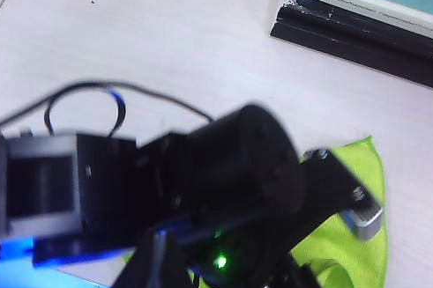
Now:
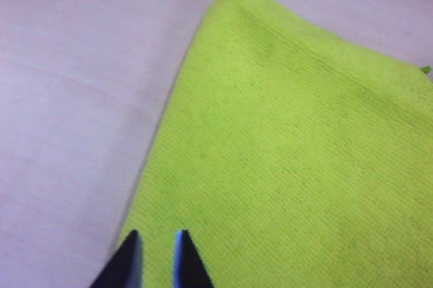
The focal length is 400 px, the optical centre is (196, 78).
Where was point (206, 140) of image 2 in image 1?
hidden
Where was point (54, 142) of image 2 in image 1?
hidden
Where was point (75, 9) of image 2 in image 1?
[72, 102]
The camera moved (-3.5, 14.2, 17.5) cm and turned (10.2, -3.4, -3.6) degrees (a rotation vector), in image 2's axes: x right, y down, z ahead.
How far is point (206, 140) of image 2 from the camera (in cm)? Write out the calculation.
Same point in image 1: hidden, so can't triangulate
Depth by eye ≈ 19.6 cm
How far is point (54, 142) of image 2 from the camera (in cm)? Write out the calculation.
Same point in image 1: hidden, so can't triangulate
Depth by eye ≈ 20.7 cm
